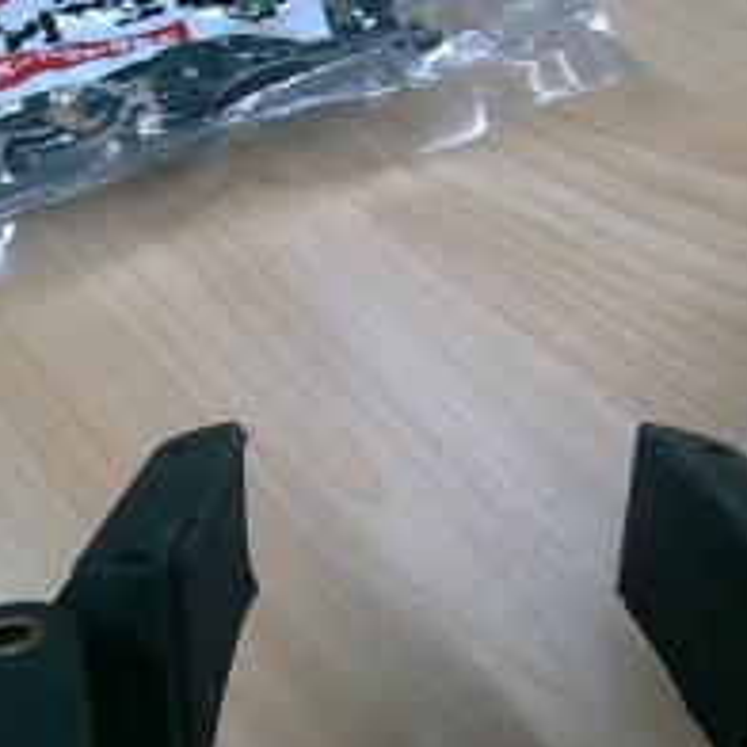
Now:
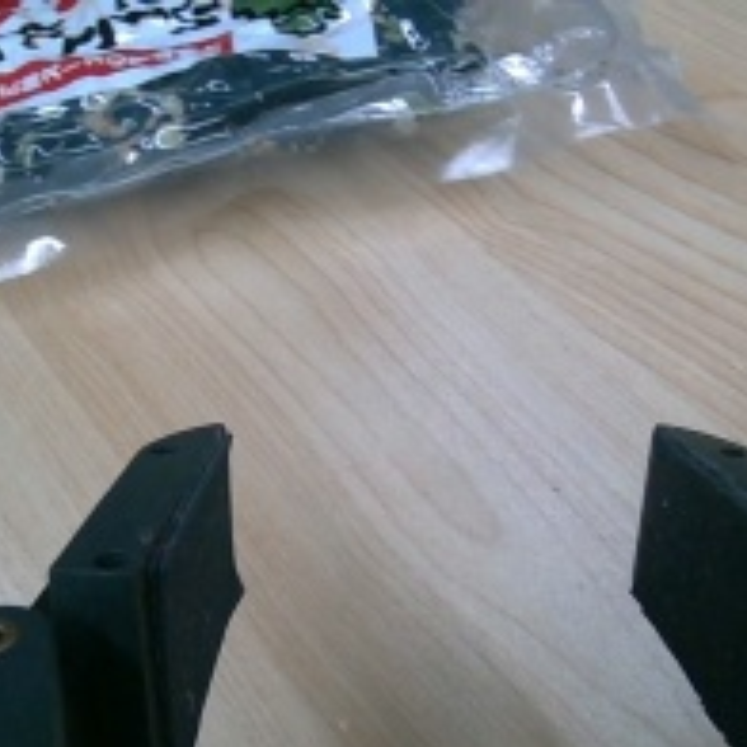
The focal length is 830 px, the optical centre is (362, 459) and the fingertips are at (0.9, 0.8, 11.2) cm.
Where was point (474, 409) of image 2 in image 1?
[365, 378]
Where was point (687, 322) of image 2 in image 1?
[566, 289]
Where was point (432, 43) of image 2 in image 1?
[379, 23]
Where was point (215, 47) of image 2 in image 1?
[171, 36]
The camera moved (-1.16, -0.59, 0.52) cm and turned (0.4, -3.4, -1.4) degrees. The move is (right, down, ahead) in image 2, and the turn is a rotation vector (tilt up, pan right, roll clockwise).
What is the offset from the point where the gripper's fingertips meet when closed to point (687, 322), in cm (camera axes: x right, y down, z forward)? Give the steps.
In image 1: (566, 289)
Lens distortion: small
Corrected for the turn = (566, 289) rotated by (-0.4, 3.4, 1.4) degrees = (623, 298)
Parallax in x = 623 - 687 = -64 px
Pixels from centre = 623 - 362 = 261 px
Depth = (focal length * move right - pixels from centre * move ahead) / parallax = (830 * (-1.16) - 261 * 0.52) / (-64) = (-962.8 - 135.72) / (-64) = -1098.52 / (-64) = 17.2 cm
Right of the camera = (x - centre x) * depth / focal length = (687 - 362) * 17.2 / 830 = 6.7 cm
Down from the camera = (y - centre y) * depth / focal length = (322 - 459) * 17.2 / 830 = -2.8 cm
Offset = (right, down, depth) - fingertips = (6.7, -2.8, 17.2) - (0.9, 0.8, 11.2) = (5.8, -3.6, 6.0) cm
Between the fingers? no
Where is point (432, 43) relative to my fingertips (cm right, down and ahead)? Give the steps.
In image 1: (379, 23)
Lens distortion: small
Corrected for the turn = (379, 23) rotated by (-0.4, 3.4, 1.4) degrees = (439, 30)
Parallax in y = 30 - 43 = -13 px
Pixels from centre = 30 - 459 = -429 px
Depth = (focal length * move down - pixels from centre * move ahead) / parallax = (830 * (-0.59) - (-429) * 0.52) / (-13) = (-489.7 - (-223.08)) / (-13) = -266.62 / (-13) = 20.5 cm
Right of the camera = (x - centre x) * depth / focal length = (432 - 362) * 20.5 / 830 = 1.7 cm
Down from the camera = (y - centre y) * depth / focal length = (43 - 459) * 20.5 / 830 = -10.3 cm
Offset = (right, down, depth) - fingertips = (1.7, -10.3, 20.5) - (0.9, 0.8, 11.2) = (0.8, -11.1, 9.3) cm
Between the fingers? no
